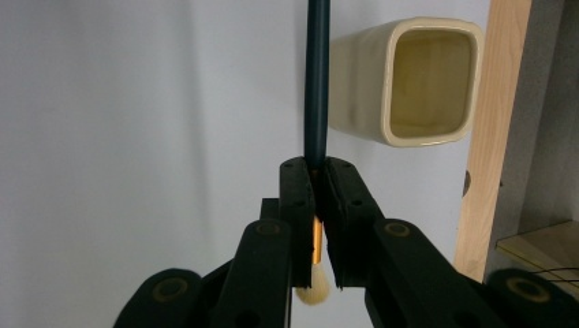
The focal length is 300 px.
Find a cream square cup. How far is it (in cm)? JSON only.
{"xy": [404, 64], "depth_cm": 26.3}
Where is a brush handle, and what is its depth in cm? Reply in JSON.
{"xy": [318, 85], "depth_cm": 8.3}
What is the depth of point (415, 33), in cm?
20.1
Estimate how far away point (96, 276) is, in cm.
25.7
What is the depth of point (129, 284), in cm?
26.8
